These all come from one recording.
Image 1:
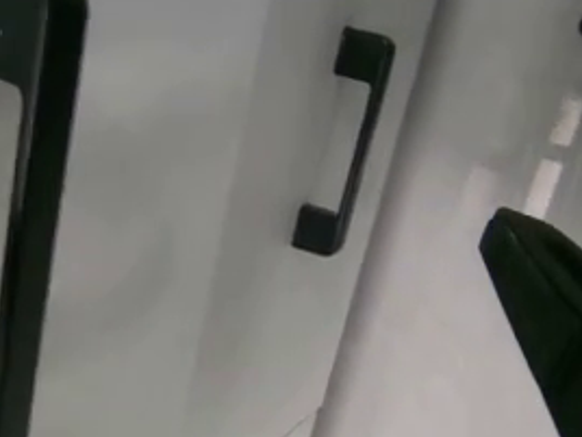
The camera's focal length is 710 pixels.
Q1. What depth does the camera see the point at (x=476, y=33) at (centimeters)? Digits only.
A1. 43.0

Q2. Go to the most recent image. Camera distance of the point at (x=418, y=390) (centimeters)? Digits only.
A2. 47.3

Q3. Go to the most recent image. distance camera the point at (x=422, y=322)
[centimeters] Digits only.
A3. 48.2

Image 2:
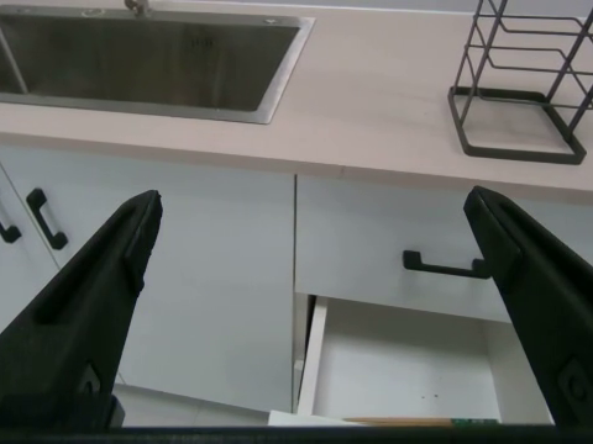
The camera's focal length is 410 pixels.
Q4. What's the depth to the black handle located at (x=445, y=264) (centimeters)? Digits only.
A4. 48.6

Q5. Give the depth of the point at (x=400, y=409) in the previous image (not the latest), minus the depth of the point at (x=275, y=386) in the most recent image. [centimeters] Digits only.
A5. -27.0

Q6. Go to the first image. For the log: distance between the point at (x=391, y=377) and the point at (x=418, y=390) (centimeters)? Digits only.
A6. 1.9

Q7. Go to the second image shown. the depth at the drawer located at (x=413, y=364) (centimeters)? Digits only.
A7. 66.9

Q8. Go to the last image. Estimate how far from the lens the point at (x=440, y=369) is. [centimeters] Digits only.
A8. 66.3

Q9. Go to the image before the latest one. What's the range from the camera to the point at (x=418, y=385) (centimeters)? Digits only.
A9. 47.3

